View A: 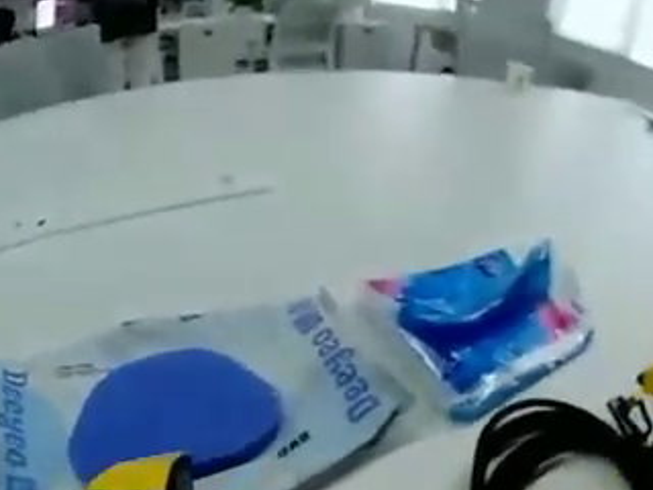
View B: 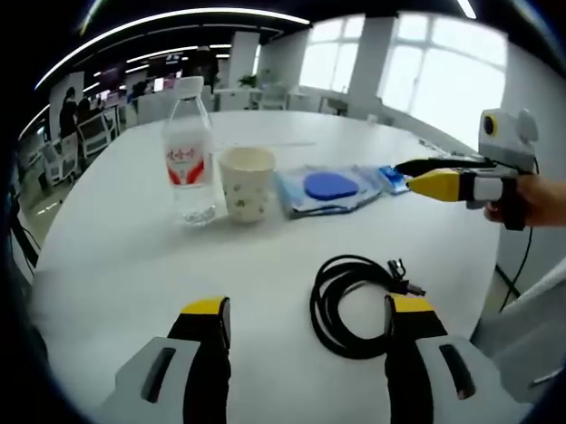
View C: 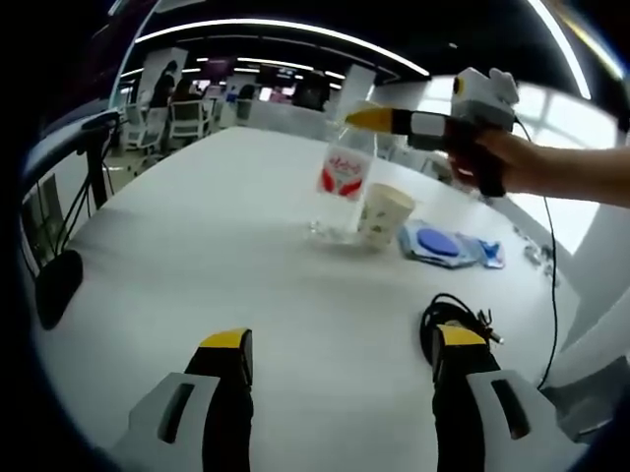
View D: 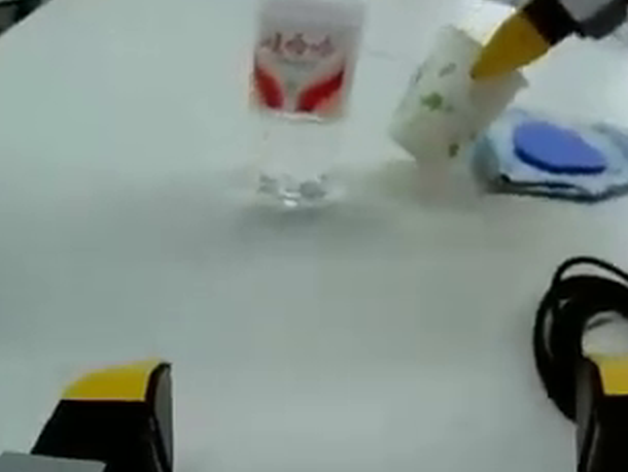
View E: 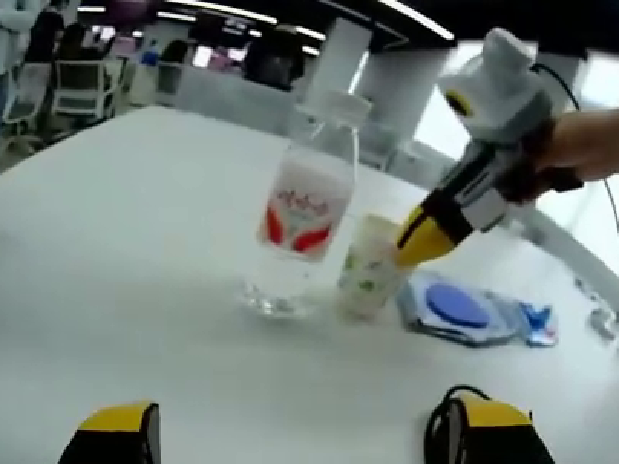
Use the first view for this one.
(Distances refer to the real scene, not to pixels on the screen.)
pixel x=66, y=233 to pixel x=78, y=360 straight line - 18.2cm
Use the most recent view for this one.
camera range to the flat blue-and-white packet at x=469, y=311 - 37.5cm
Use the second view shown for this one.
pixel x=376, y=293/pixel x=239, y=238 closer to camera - pixel x=376, y=293
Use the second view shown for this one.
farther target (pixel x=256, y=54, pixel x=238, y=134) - pixel x=256, y=54
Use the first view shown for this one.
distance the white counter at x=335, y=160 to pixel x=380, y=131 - 13.8cm
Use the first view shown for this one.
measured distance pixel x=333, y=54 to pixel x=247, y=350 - 309.9cm
